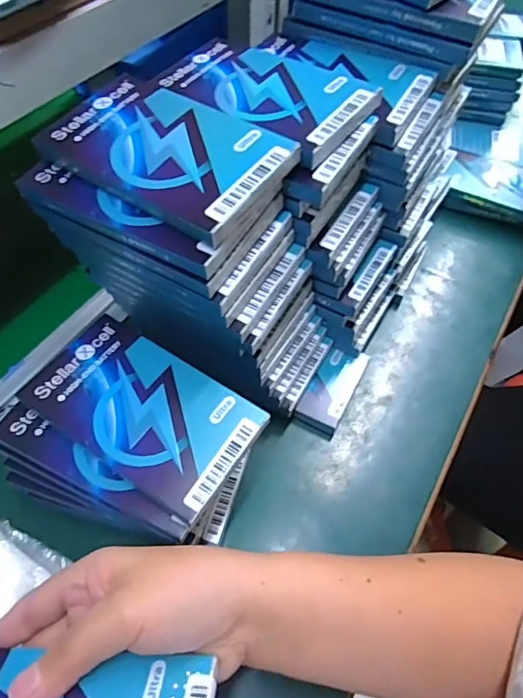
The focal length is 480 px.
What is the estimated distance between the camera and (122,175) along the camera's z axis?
0.822 feet

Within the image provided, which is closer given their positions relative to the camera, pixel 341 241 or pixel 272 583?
pixel 272 583

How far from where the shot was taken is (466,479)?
2.039 ft

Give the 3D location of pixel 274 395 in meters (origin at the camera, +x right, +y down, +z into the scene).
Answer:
(0.009, 0.034, 0.350)

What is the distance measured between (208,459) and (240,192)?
0.479 feet

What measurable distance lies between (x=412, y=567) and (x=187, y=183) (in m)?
0.242

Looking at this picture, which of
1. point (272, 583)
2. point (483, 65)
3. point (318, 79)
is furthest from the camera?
point (483, 65)

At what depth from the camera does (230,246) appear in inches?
9.93

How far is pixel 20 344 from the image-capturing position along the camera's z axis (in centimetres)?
43.0

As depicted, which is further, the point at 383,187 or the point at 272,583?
the point at 383,187

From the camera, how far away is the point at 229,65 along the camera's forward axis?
1.031 ft

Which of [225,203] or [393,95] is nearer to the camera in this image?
[225,203]

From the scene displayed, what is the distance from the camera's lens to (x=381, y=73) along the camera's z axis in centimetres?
33.7

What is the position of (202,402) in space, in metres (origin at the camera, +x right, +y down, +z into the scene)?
(-0.036, 0.032, 0.290)

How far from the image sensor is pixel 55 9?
0.963 ft

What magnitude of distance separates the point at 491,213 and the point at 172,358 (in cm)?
39.9

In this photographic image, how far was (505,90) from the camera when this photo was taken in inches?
22.82

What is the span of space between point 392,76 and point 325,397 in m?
0.238

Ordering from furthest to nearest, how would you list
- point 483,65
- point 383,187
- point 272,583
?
point 483,65 → point 383,187 → point 272,583

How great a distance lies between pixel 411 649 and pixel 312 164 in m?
0.264

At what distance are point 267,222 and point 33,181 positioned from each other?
0.137 meters

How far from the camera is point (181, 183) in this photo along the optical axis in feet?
0.808

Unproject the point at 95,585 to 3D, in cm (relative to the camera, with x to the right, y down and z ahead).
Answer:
(-8.1, 11.6, 23.3)
